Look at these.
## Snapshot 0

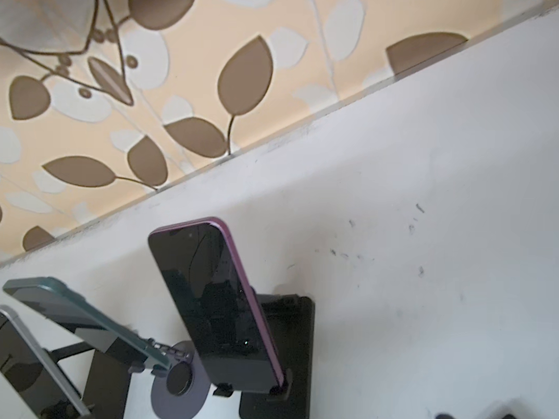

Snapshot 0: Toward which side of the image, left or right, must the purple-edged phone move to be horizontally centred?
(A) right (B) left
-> A
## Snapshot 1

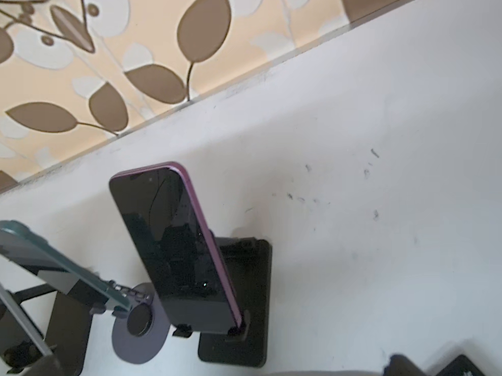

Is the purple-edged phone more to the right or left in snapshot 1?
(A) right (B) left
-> B
